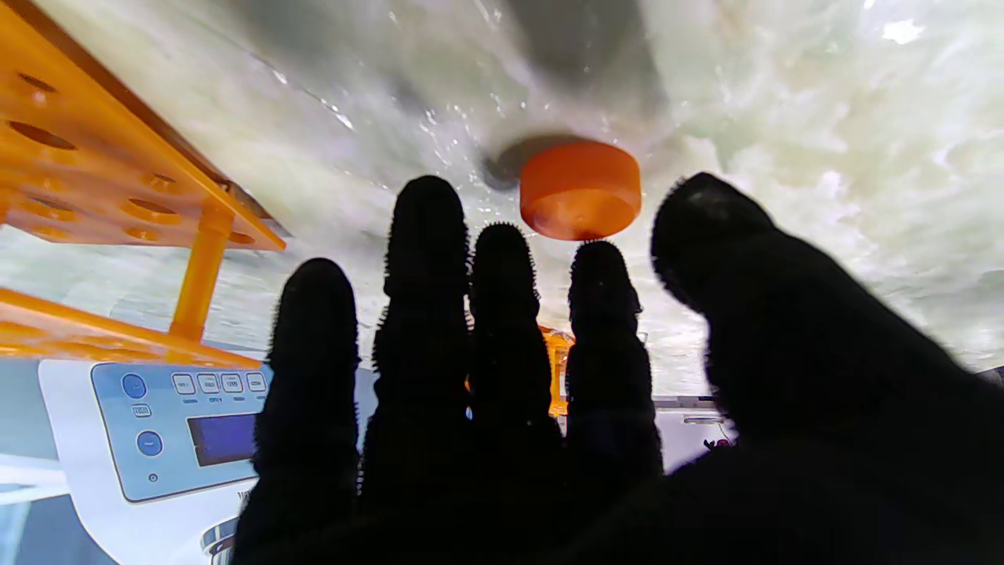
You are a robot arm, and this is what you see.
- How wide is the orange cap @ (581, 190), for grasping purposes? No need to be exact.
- Looks like 3 cm.
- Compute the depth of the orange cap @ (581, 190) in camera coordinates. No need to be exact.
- It's 11 cm away.
